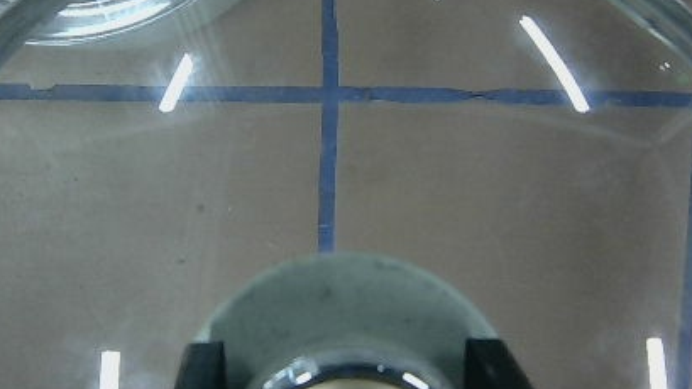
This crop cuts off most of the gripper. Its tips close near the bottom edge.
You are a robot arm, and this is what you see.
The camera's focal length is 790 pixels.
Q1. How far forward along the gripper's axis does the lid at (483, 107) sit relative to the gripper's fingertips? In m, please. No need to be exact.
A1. That'd be 0.34 m.

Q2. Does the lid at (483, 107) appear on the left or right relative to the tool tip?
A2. Right, I think.

